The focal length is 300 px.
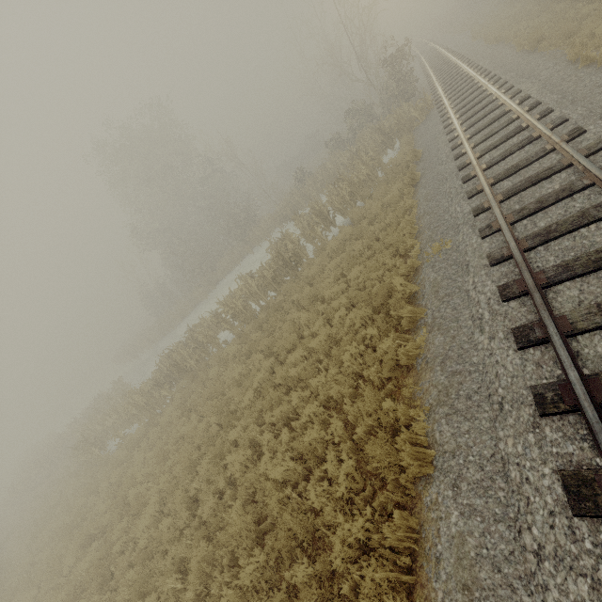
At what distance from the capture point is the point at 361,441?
6070 millimetres

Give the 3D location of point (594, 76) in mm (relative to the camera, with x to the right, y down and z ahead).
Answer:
(7894, -6044, 8109)

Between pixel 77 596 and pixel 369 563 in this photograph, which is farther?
pixel 77 596

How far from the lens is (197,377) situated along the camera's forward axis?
15570 millimetres

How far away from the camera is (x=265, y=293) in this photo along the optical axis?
53.9ft

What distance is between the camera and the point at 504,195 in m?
6.98

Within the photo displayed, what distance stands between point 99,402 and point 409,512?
99.6 ft

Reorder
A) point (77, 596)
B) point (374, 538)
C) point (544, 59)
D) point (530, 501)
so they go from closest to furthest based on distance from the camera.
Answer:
point (530, 501) < point (374, 538) < point (77, 596) < point (544, 59)

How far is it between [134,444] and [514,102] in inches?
828

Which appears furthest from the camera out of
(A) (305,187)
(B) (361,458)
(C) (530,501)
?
(A) (305,187)

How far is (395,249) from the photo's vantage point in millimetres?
9930

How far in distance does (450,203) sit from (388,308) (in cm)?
365

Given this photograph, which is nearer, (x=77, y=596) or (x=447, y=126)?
(x=77, y=596)

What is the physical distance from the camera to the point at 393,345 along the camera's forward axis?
677 cm

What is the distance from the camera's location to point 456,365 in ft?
16.8

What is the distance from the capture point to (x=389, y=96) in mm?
24734

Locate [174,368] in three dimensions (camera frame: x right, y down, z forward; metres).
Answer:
(-6.72, 3.57, 15.99)

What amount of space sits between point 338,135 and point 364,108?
3.42 metres

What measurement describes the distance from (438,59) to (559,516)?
112 feet

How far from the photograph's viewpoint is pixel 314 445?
626 cm

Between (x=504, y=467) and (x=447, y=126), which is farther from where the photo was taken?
(x=447, y=126)

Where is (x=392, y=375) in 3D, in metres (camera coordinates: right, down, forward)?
(1.96, 1.60, 6.43)
